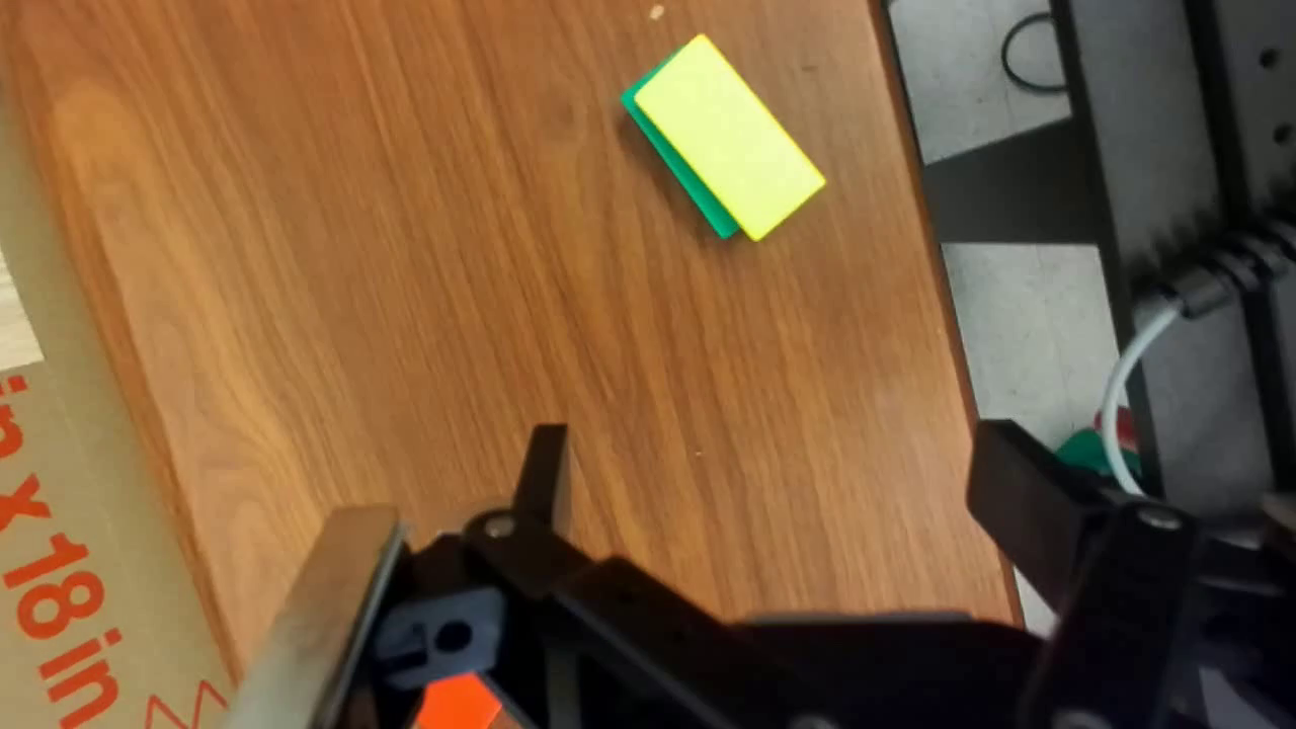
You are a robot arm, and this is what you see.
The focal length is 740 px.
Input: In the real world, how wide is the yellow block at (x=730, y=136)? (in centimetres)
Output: That'd be about 2.8 cm.
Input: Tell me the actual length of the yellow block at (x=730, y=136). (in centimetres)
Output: Estimated 6.0 cm.
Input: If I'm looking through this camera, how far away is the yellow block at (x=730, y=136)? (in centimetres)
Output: I'd say 23.2 cm.
